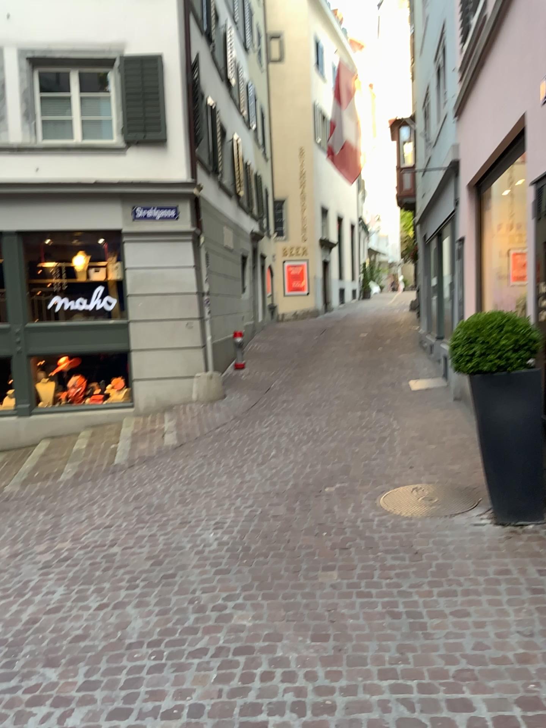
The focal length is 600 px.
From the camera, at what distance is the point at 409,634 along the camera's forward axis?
8.64 ft

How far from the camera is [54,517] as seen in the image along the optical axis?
498cm

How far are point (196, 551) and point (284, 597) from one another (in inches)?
36.5

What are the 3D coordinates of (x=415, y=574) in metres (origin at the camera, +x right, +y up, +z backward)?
(0.76, -1.16, -3.20)

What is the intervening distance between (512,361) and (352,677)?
6.98ft

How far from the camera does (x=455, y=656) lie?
2.44 meters

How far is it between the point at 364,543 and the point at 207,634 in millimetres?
1236

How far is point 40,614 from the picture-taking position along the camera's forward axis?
3.22 metres

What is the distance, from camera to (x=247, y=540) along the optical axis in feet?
12.9

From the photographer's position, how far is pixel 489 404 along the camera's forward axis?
3785 mm

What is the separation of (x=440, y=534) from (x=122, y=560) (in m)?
2.00

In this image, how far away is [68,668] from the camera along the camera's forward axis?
2.65m

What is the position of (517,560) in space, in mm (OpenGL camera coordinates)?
(1320, -1097, -3248)

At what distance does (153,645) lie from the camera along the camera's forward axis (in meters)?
2.76

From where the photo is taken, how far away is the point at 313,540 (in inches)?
150

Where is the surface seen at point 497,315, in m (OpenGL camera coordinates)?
(1.47, 0.26, -3.94)
